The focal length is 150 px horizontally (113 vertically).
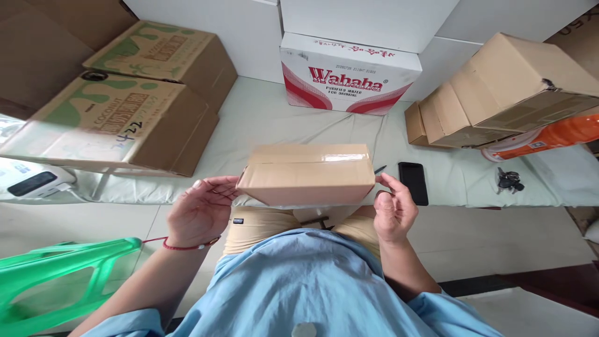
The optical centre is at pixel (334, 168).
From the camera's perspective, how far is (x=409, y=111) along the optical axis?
526 mm

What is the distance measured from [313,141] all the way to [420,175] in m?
0.34

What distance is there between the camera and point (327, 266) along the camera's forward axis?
268 mm

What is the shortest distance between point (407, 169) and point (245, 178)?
16.55 inches

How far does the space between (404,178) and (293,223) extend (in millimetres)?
387

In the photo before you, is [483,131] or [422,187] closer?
[483,131]

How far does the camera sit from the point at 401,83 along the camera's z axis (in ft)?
1.26

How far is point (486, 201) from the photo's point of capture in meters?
0.47

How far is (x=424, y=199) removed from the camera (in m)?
0.42

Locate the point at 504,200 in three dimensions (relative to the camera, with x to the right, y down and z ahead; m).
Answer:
(0.558, 0.138, 0.484)

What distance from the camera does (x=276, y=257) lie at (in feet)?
0.95

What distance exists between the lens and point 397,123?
0.53 metres

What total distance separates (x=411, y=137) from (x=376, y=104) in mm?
181

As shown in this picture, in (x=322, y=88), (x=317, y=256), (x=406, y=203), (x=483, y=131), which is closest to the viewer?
(x=406, y=203)

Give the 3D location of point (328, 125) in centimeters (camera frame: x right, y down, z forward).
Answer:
(-1.9, -18.0, 46.3)

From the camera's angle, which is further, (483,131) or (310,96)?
(310,96)

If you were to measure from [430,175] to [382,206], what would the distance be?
34.7 cm

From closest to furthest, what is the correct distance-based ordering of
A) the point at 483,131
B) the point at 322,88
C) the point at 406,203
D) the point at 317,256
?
1. the point at 406,203
2. the point at 317,256
3. the point at 483,131
4. the point at 322,88

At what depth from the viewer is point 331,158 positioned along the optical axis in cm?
24.8

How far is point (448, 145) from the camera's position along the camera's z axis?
433 mm

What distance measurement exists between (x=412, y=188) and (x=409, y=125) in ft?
0.94

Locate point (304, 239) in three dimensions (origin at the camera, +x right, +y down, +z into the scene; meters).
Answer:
(-0.070, 0.223, 0.351)
